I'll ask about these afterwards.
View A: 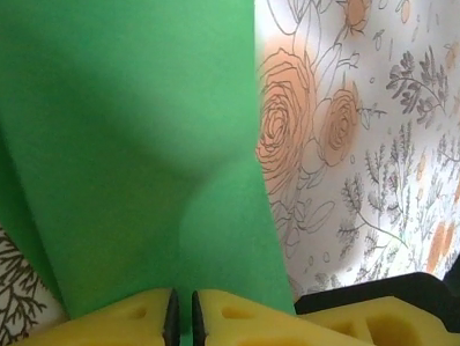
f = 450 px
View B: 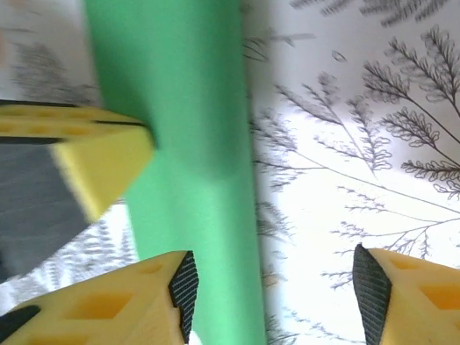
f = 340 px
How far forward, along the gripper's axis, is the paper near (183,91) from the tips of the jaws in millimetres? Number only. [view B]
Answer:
45
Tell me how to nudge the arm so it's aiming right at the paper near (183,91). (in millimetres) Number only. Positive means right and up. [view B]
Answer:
[-32, 35]
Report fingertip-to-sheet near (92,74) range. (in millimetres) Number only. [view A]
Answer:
54
